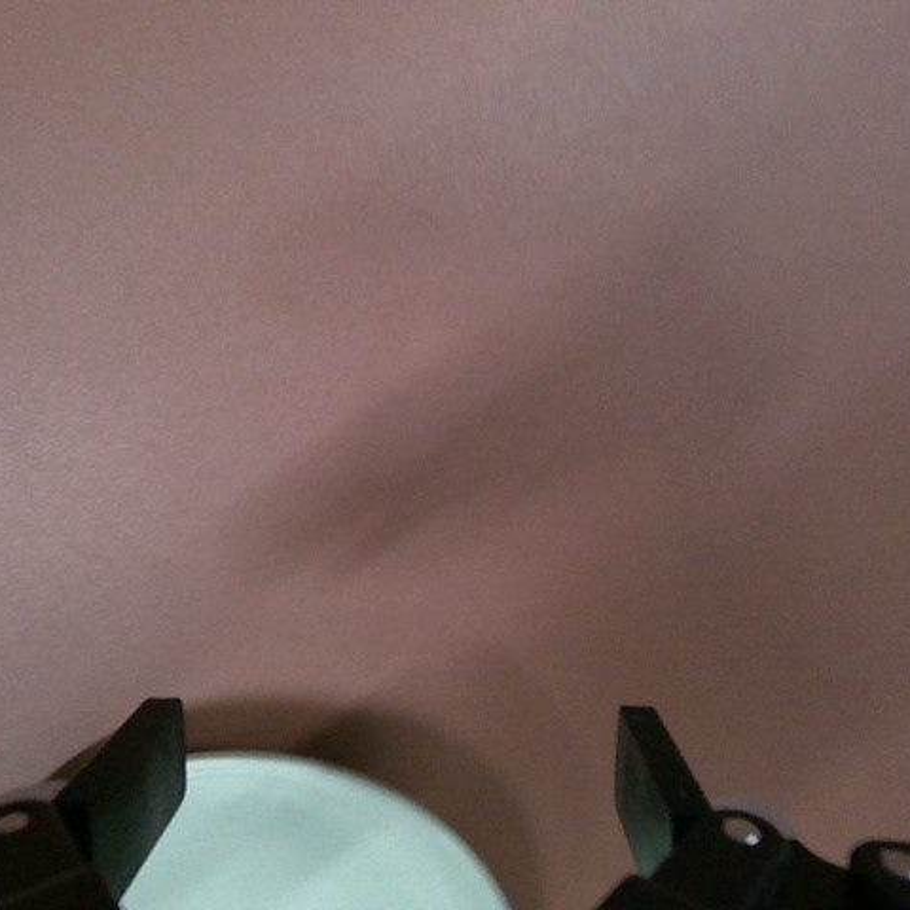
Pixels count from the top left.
What's the offset between my fingertips and the mint green plate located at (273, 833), per axis of my own frame, in inches? Use a full sentence.
=> Getting the fingertips onto the mint green plate requires moving 1.9 inches left, 2.7 inches down and 2.9 inches forward.
